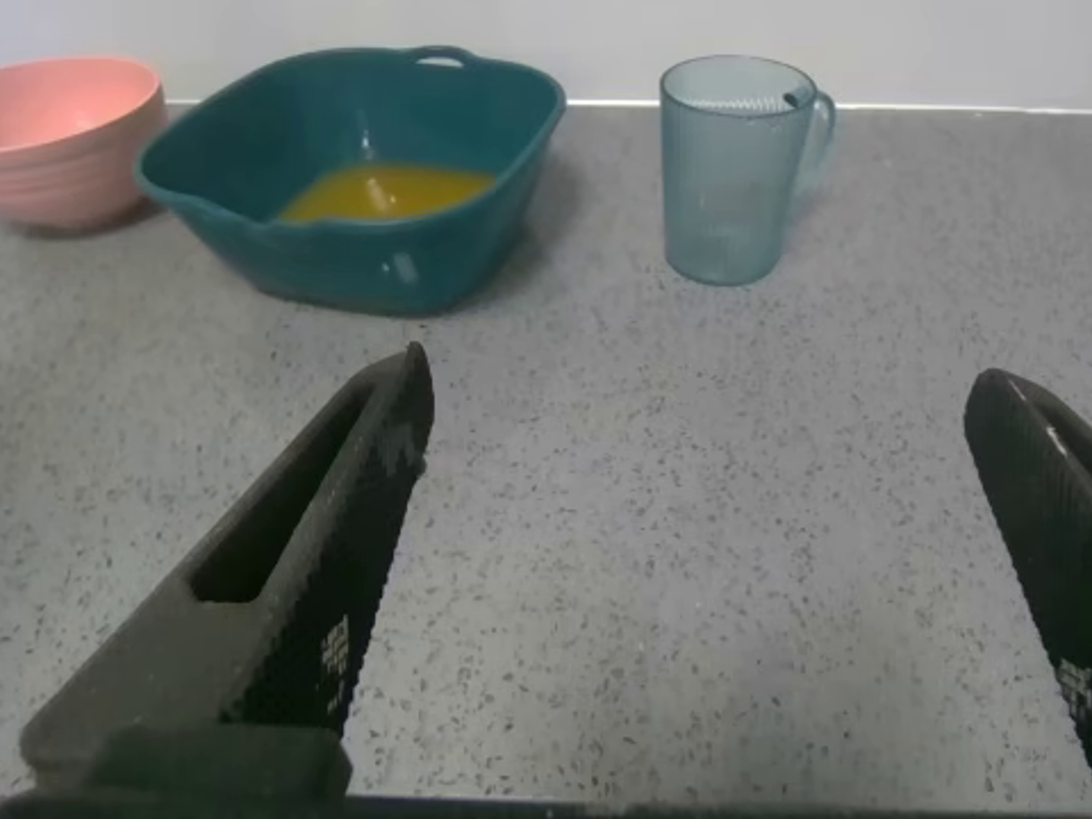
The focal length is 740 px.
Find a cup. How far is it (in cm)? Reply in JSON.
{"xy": [738, 169], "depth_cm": 38.8}
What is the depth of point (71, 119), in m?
0.52
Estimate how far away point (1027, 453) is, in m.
0.10
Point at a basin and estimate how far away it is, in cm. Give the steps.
Location: (233, 183)
Opposite edges: (163, 132), (529, 205)
Size in pixels = sqrt((529 - 163)^2 + (205 - 132)^2) = 373 px
Real size: about 21.1 cm
Depth = focal length * real size / size in pixels = 740 * 21.1 / 373 = 41.9 cm
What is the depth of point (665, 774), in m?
0.25
